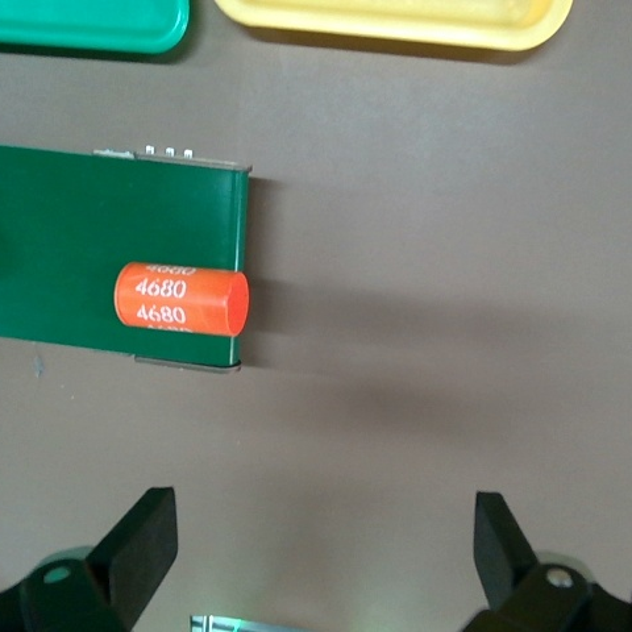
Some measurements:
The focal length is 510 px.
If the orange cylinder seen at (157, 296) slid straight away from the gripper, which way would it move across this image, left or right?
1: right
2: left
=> 2: left
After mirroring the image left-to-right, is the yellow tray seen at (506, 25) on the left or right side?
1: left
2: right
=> 1: left
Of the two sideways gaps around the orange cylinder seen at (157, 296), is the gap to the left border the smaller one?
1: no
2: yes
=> 2: yes
